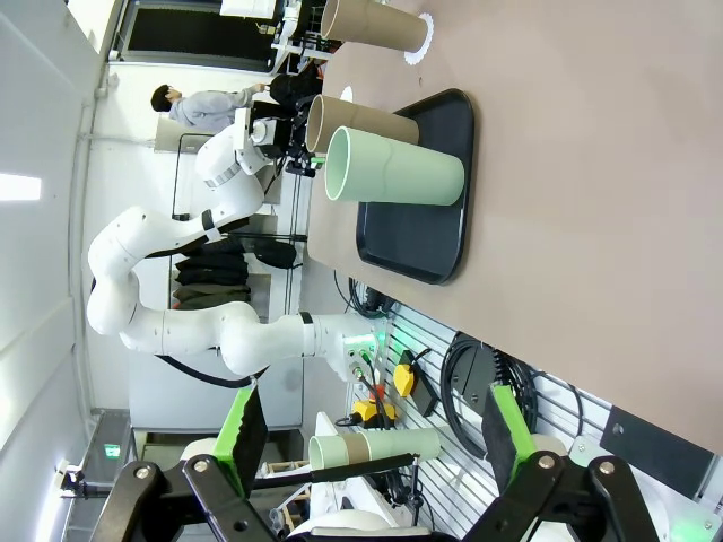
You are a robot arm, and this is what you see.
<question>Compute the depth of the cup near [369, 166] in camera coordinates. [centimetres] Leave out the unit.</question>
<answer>43</answer>
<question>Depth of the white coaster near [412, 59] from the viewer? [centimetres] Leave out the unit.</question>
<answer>62</answer>
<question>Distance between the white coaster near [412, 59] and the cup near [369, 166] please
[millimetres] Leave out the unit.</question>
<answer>319</answer>
